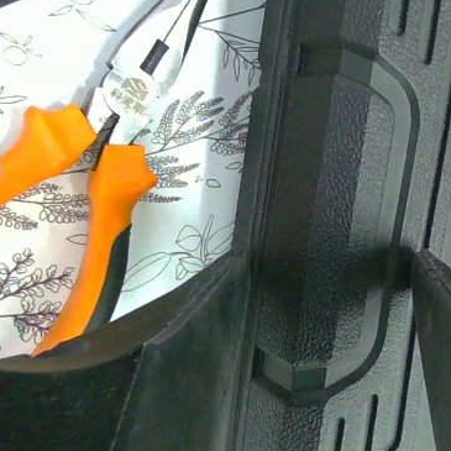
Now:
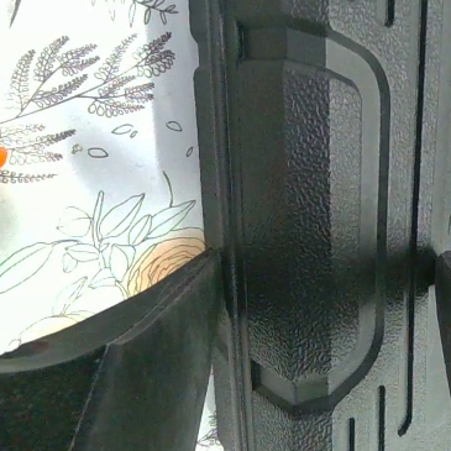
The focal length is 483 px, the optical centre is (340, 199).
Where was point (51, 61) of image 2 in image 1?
[189, 109]
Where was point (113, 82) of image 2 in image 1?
[231, 127]
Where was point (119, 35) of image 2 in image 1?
[240, 91]
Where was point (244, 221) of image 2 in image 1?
moved
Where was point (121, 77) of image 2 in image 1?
[237, 124]
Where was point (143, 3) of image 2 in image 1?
[260, 68]
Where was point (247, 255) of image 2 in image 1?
moved
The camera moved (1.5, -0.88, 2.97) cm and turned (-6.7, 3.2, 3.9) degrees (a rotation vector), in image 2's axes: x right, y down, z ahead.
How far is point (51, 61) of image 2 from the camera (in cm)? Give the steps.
In image 1: (189, 109)
Lens distortion: small
With the camera's turn undone = (189, 109) rotated by (6.7, -3.2, -3.9) degrees = (146, 59)
Parallax in x = 146 - 51 = 95 px
Pixels from centre = 146 - 340 = -194 px
Depth = (focal length · move right - pixels from centre · move ahead) / parallax = (483 · 1.5 - (-194) · 2.97) / 95 = (724.5 - (-576.18)) / 95 = 1300.68 / 95 = 13.7 cm
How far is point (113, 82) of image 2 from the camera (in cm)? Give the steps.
In image 1: (231, 127)
Lens distortion: small
With the camera's turn undone = (231, 127) rotated by (6.7, -3.2, -3.9) degrees = (192, 75)
Parallax in x = 192 - 113 = 79 px
Pixels from centre = 192 - 340 = -148 px
Depth = (focal length · move right - pixels from centre · move ahead) / parallax = (483 · 1.5 - (-148) · 2.97) / 79 = (724.5 - (-439.56)) / 79 = 1164.06 / 79 = 14.7 cm
